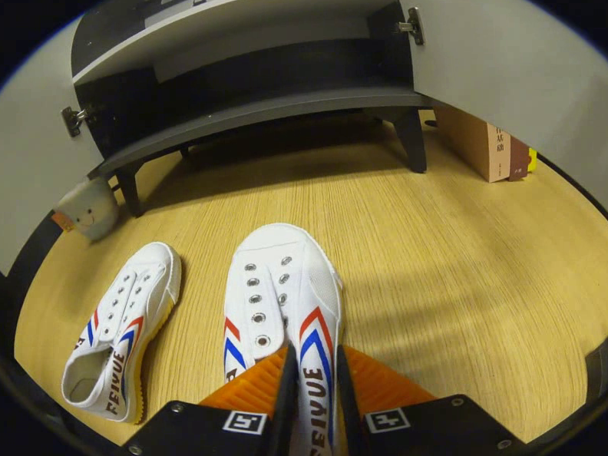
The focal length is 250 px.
Pixel column 397, row 196 appears at a camera distance of 29.2 centimeters.
Pixel column 262, row 351 lies at roughly 12.5 centimeters from the camera.
The vector from pixel column 224, row 195 to pixel column 340, row 140 has a length of 25.7 centimeters.
The segment joining pixel column 237, row 259 and pixel column 397, row 196 has a length of 21.3 centimeters.
